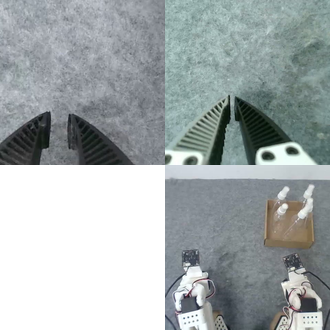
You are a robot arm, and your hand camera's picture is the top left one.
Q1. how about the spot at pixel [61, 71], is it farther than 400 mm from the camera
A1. No.

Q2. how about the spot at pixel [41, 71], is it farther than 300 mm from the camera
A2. No.

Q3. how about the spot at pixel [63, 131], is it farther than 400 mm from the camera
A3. No.

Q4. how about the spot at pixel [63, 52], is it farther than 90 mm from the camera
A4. Yes.

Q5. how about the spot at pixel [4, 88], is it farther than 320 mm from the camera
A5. No.

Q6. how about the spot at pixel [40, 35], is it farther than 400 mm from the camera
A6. No.

